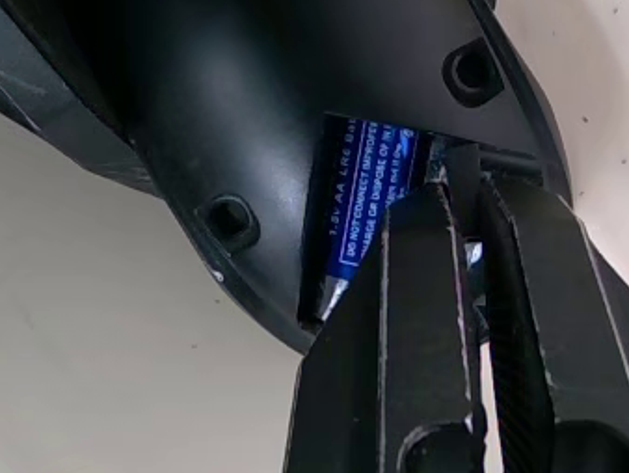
Relative to the camera, point <229, 36> sits at a depth of 0.103 metres.
From the viewpoint of this photo, point <453, 84> is 0.100 metres away.
From where the picture was taken, point <12, 263> is about 0.141 metres away.
The vector from point <380, 282> to point <86, 444> has a length of 0.091 metres.
As far as I can tell, point <214, 179> is 0.109 metres from the camera.
The distance from point <229, 36> to point <464, 30> is 0.033 metres.
